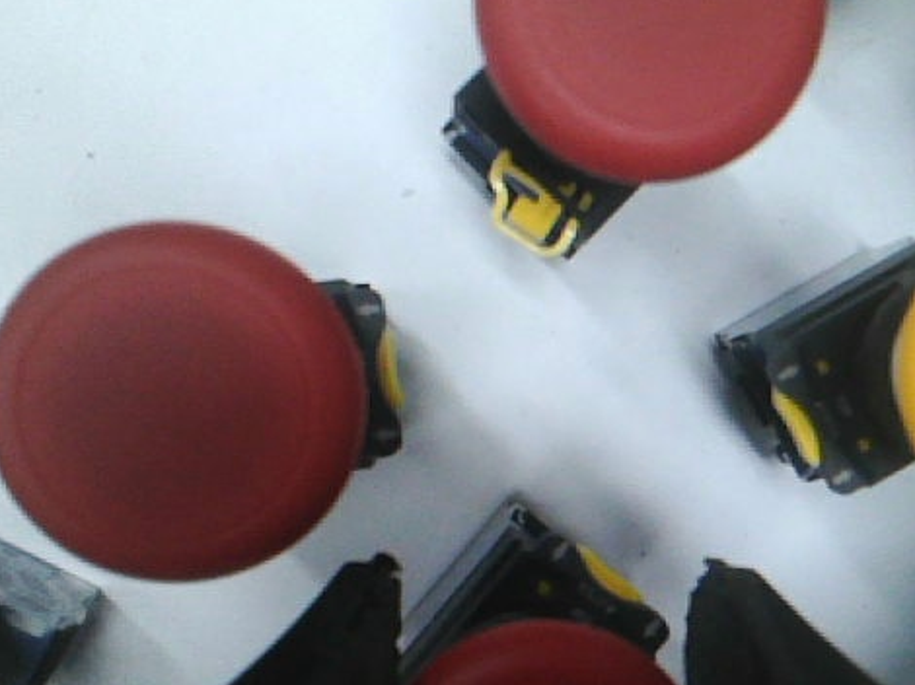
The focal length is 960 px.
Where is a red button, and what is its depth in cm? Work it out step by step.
Pixel: (176, 401)
Edges: (43, 270), (304, 532)
Size in the image = sqrt((304 - 43)^2 + (532 - 270)^2) = 370 px
Physical size ≈ 3.8 cm
Distance from the camera = focal length * physical size / size in the image = 960 * 3.8 / 370 = 9.9 cm
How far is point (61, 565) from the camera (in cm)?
17.3
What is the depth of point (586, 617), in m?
0.157
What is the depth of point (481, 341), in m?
0.179
